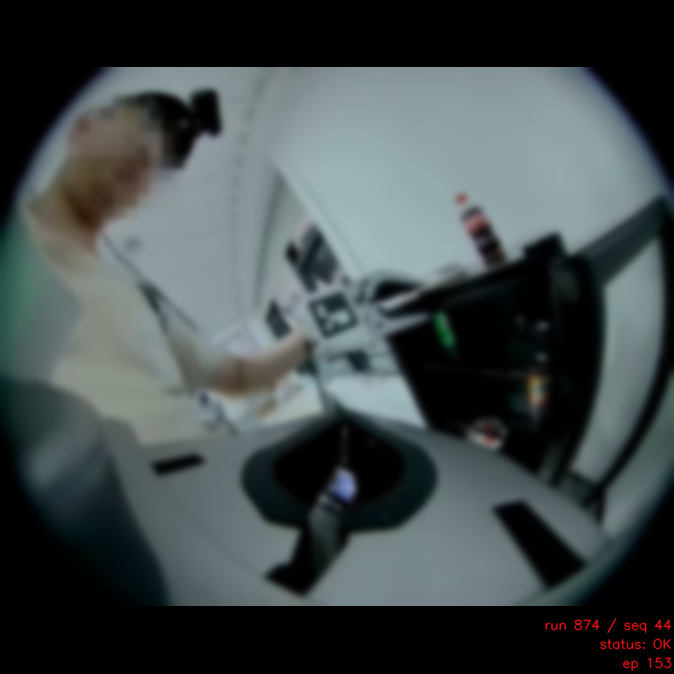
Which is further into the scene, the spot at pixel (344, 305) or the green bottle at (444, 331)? The green bottle at (444, 331) is farther.
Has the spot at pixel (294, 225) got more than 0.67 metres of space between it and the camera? Yep
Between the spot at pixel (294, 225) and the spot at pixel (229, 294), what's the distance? They're about 2.39 metres apart.
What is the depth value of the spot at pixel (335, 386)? The spot at pixel (335, 386) sits about 1.94 metres away.
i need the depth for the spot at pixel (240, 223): 1.51 metres from the camera.
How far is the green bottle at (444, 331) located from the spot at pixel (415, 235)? Roughly 0.39 metres.
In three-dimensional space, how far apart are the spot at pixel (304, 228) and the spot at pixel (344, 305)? Best guess: 1.48 metres.
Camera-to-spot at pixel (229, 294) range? 2.76 metres or so.
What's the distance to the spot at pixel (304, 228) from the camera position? The depth is 1.27 metres.
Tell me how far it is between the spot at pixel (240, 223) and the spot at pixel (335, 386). Straight line: 2.37 metres.
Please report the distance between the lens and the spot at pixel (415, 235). I'd say 0.51 metres.
